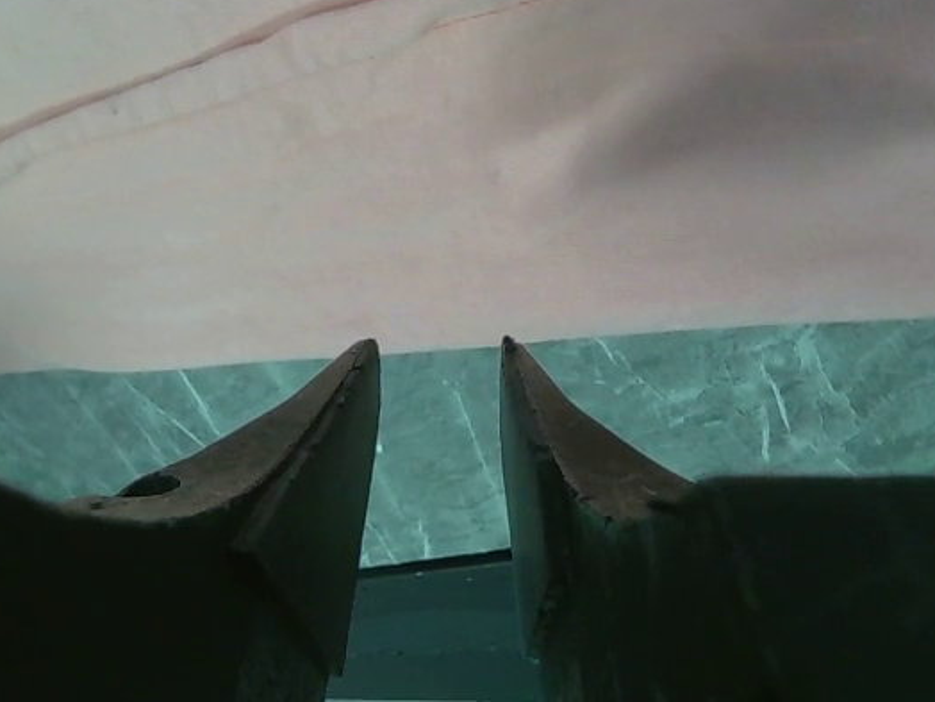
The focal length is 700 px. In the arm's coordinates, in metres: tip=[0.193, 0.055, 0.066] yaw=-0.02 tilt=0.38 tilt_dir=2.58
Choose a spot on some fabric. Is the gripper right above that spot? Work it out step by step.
Fabric: at (227, 104)
Where the gripper would land: (513, 212)
Gap right in the picture ~ -0.084 m
Gap up in the picture ~ 0.020 m
Picture right, in the arm's axes = (cos(yaw), sin(yaw)) = (cos(-0.02), sin(-0.02)) = (1.000, -0.020)
Picture up, in the arm's axes = (-sin(yaw), cos(yaw)) = (0.020, 1.000)
Move = gap right * picture right + gap up * picture up = -0.084 * (1.000, -0.020) + 0.020 * (0.020, 1.000) = (-0.084, 0.022) m
New position = tip + move = (0.193, 0.055) + (-0.084, 0.022) = (0.109, 0.077) m
Length of the move = sqrt((-0.084)**2 + 0.022**2) = 0.087 m
Lined up (within 0.02 m)? 0.087 >= 0.02, so no
